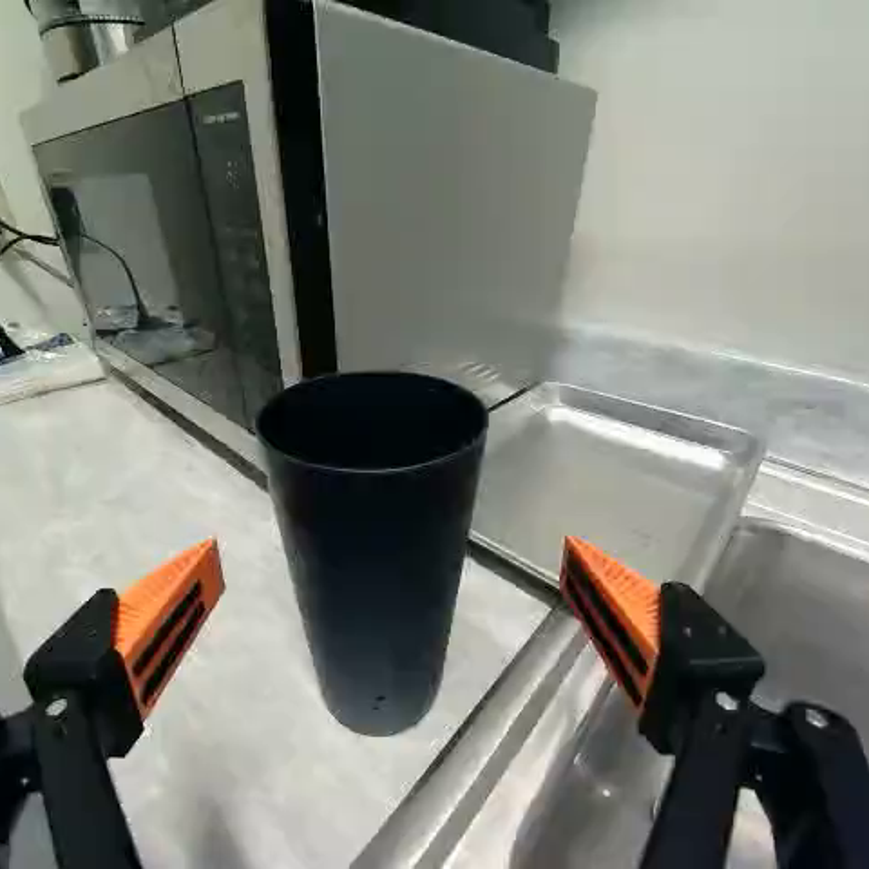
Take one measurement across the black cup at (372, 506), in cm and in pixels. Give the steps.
Physical span ~ 18.0 cm
Opposite edges: (372, 373), (372, 734)
Span in the image = 734 - 373 = 361 px
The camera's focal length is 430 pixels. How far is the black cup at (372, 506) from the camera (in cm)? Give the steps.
Depth = focal length * physical span / span in the image = 430 * 18.0 / 361 = 21.4 cm
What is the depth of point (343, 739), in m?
0.224
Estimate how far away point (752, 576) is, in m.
0.377
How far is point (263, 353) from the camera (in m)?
0.300
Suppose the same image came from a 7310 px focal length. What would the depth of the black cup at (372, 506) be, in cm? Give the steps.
Depth = focal length * physical span / span in the image = 7310 * 18.0 / 361 = 364.5 cm
